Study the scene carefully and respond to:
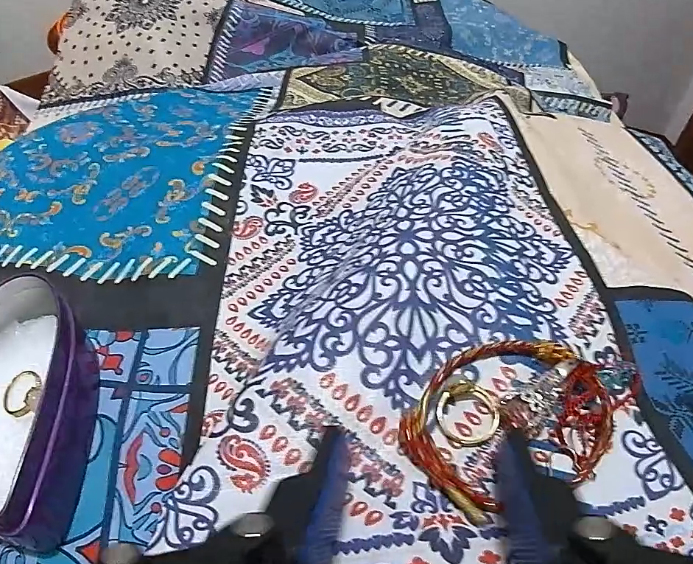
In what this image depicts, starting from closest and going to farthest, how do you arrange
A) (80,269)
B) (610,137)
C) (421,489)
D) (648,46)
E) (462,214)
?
(421,489) < (462,214) < (80,269) < (610,137) < (648,46)

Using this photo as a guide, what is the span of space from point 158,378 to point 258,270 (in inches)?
2.73

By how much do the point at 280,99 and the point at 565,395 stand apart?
0.337 metres

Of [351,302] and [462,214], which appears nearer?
[351,302]

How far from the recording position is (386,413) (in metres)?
0.124

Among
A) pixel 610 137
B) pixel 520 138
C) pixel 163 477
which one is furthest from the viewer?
pixel 610 137

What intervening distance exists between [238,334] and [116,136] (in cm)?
19.6

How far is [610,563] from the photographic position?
5.6cm

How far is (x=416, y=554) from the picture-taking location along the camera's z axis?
0.302 feet

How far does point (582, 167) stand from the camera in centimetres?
27.1

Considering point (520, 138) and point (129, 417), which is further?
point (520, 138)

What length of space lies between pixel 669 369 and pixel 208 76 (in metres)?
0.524

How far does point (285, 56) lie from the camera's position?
55.4cm

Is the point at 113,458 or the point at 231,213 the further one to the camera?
the point at 231,213

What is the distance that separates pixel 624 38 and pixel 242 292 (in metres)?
1.928

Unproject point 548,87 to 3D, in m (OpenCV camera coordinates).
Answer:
(0.251, -0.263, 0.513)

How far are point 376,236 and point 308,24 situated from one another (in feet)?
1.664

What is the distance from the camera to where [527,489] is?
0.084m

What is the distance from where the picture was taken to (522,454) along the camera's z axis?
0.318 ft

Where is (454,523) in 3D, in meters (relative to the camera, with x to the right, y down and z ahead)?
(0.025, 0.060, 0.098)

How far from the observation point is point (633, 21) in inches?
52.05

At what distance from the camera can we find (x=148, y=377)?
0.549 feet

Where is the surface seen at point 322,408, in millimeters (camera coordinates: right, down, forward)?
(-7, 35, 124)
